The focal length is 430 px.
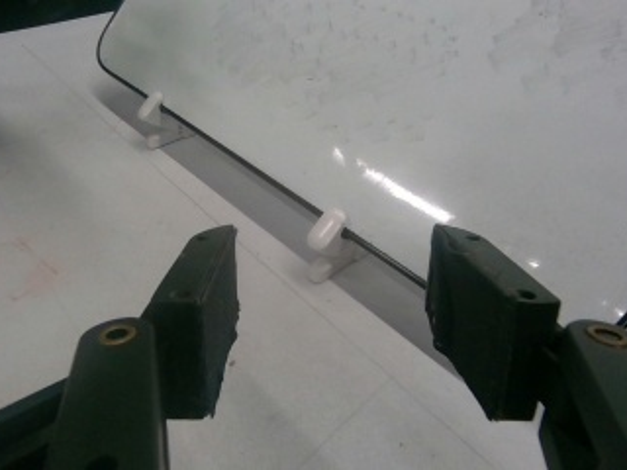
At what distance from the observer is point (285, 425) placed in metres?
0.17

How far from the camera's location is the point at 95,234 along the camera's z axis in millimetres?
239

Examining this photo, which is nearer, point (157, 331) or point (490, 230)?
point (157, 331)

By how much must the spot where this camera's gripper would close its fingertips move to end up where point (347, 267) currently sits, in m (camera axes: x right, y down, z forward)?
(0.014, 0.011, 0.115)

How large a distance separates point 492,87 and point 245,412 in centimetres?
17.5

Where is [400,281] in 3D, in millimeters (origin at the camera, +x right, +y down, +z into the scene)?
(45, 24, 223)

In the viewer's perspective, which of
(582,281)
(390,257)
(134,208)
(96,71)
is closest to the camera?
(582,281)

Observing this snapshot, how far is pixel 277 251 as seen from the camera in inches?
9.24

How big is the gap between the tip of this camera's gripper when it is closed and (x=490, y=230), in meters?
0.09

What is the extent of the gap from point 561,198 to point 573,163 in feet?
0.05

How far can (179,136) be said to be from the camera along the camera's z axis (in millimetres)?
311

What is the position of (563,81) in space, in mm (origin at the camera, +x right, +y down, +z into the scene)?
(103, -64, 179)

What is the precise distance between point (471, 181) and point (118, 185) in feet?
0.70

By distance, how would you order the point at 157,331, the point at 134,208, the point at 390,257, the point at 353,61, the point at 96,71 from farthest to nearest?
the point at 96,71 > the point at 134,208 > the point at 353,61 > the point at 390,257 > the point at 157,331

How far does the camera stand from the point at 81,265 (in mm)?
222

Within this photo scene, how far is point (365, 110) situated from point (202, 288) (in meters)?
0.17

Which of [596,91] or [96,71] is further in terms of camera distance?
[96,71]

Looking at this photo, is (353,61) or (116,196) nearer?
(353,61)

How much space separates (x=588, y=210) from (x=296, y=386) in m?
0.13

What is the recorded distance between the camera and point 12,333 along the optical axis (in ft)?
0.62

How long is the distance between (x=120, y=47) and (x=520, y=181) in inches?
12.13

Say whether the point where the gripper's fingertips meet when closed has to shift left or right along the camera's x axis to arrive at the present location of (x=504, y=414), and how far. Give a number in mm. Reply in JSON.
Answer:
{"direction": "right", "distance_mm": 30}

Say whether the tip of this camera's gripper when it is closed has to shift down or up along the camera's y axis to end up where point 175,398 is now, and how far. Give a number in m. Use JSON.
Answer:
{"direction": "down", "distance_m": 0.022}

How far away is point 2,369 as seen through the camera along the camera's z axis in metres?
0.18

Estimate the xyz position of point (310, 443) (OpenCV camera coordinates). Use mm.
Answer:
(-1, 80, 163)

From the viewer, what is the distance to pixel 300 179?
0.22 meters

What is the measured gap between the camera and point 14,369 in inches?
6.99
